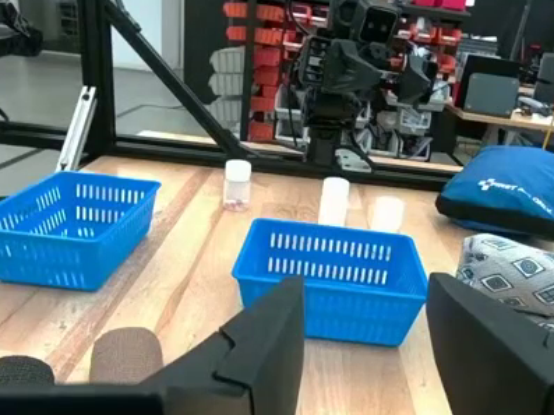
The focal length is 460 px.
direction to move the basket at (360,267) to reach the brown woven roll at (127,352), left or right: left
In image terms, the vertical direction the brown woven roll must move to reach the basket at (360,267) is up.
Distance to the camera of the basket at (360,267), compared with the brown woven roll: farther.
